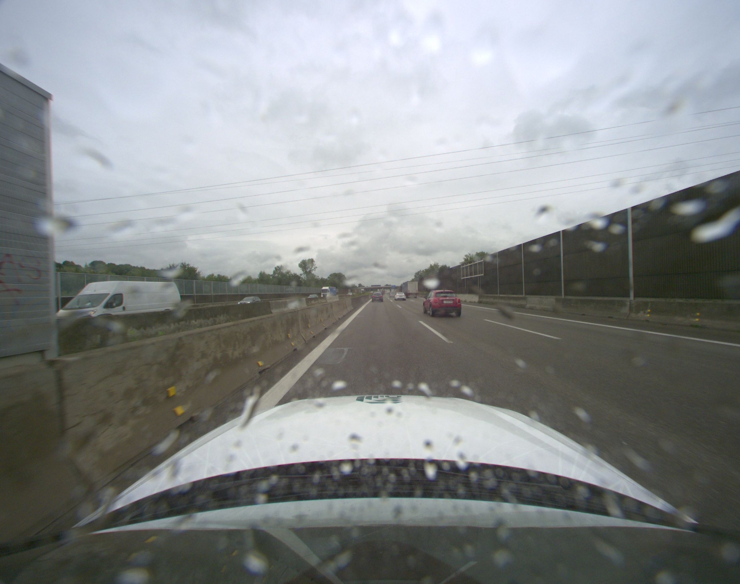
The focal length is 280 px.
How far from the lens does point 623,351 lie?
6.54 m

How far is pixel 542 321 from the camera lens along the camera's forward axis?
1285 cm

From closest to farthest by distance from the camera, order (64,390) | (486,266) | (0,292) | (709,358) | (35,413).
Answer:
(35,413) < (64,390) < (0,292) < (709,358) < (486,266)

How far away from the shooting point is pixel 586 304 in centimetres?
1745

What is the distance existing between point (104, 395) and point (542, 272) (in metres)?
28.6

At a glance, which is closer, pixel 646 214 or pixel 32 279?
pixel 32 279

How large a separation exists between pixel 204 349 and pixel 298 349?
11.6ft

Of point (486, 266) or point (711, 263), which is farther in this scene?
point (486, 266)

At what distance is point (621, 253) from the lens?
55.0ft

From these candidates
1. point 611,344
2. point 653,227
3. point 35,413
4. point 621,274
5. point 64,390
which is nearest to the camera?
point 35,413

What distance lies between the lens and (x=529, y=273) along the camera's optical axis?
27.1 m

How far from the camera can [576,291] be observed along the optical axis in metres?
20.7

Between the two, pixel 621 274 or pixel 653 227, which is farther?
pixel 621 274

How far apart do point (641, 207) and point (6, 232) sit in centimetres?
2339

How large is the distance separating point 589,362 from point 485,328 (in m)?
4.91

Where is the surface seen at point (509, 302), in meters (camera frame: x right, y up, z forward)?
(13.47, -1.24, 27.72)

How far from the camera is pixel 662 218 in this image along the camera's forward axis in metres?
14.3

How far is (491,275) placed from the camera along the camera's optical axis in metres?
36.4

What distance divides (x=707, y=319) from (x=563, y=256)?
39.0 ft

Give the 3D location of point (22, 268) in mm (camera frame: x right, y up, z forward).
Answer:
(-5088, 307, 4001)

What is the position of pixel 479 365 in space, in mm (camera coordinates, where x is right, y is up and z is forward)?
(2092, -1494, 5534)

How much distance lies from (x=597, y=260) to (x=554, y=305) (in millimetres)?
4043

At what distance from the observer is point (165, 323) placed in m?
10.3
